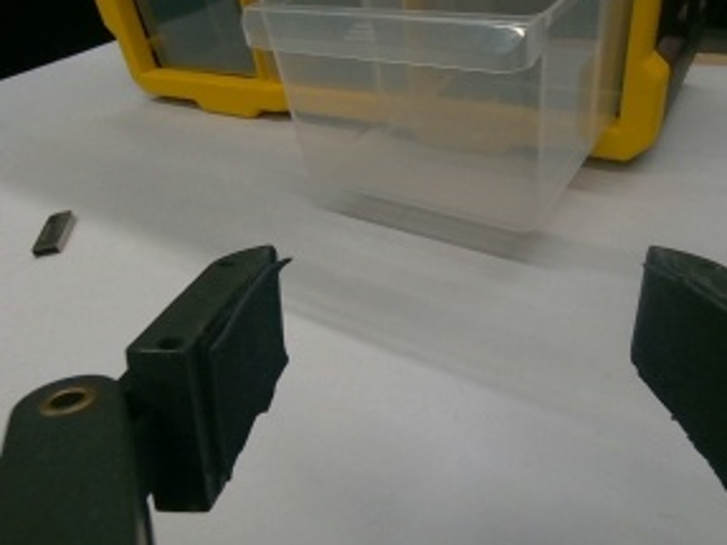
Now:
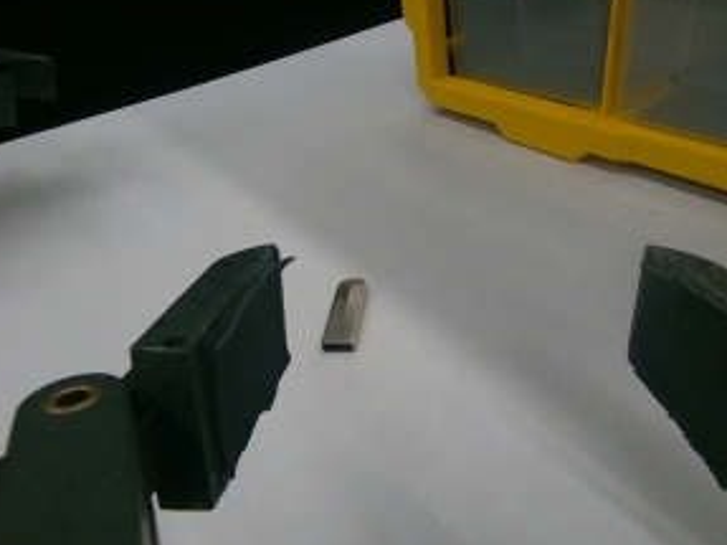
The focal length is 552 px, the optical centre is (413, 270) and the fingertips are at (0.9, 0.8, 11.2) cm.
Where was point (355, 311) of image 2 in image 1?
[62, 229]
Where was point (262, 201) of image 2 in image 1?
out of view
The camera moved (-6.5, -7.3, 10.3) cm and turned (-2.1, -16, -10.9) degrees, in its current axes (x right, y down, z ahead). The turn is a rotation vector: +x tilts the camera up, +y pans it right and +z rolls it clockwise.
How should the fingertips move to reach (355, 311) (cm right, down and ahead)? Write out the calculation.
Match in image 1: (62, 229)
Lens distortion: small
With the camera's turn undone = (62, 229) rotated by (2.1, 16, 10.9) degrees = (262, 170)
Disparity in y = 170 - 311 = -141 px
Pixels from centre = 170 - 270 = -100 px
Depth = (focal length * move down - pixels from centre * move ahead) / disparity = (552 * (-7.3) - (-100) * 10.3) / (-141) = (-4029.6 - (-1030)) / (-141) = -2999.6 / (-141) = 21.3 cm
Right of the camera = (x - centre x) * depth / focal length = (355 - 413) * 21.3 / 552 = -2.2 cm
Down from the camera = (y - centre y) * depth / focal length = (311 - 270) * 21.3 / 552 = 1.6 cm
Offset = (right, down, depth) - fingertips = (-2.2, 1.6, 21.3) - (0.9, 0.8, 11.2) = (-3.1, 0.8, 10.1) cm
If I closed now, would that point be between the fingertips? no
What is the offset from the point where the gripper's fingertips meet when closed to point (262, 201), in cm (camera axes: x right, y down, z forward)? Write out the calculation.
Match in image 1: out of view, so can't triangulate
Depth by eye ≈ 29.5 cm
Right of the camera = (x - centre x) * depth / focal length = (262 - 413) * 29.5 / 552 = -8.1 cm
Down from the camera = (y - centre y) * depth / focal length = (201 - 270) * 29.5 / 552 = -3.7 cm
Offset = (right, down, depth) - fingertips = (-8.1, -3.7, 29.5) - (0.9, 0.8, 11.2) = (-9.0, -4.5, 18.3) cm
If I closed now, would that point be between the fingertips? no
